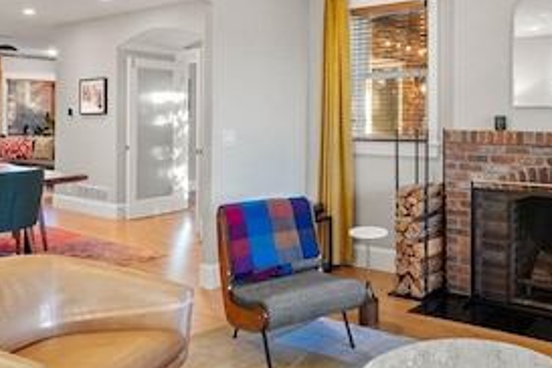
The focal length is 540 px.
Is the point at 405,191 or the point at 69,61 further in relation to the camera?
the point at 69,61

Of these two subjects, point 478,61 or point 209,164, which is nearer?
point 478,61

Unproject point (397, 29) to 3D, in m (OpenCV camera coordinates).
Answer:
(1.01, -1.29, 4.30)

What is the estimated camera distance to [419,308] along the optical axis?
146 inches

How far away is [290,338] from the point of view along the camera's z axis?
3.40m

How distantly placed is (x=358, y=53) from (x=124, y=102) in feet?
12.5

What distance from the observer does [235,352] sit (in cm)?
330

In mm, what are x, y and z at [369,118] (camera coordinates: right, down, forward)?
(823, -572, 4638)

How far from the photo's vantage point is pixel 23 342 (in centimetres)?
257

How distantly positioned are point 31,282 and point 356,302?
4.94ft

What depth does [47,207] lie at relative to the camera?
878 cm

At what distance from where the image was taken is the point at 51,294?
2.65 meters

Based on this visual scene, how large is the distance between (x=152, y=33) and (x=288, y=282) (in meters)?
4.67

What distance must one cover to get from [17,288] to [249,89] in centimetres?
246

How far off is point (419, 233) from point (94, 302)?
213cm

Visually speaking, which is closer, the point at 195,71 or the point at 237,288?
the point at 237,288

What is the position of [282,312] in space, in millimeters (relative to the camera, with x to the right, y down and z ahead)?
(70, 630, 2917)

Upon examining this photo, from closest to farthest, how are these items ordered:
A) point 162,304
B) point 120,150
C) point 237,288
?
1. point 162,304
2. point 237,288
3. point 120,150

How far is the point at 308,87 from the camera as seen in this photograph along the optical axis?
16.6ft

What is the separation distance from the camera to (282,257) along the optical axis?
341 centimetres

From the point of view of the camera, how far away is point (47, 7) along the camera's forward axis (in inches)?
279

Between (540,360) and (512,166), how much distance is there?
6.01 feet

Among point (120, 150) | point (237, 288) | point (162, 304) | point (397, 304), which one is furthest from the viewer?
point (120, 150)
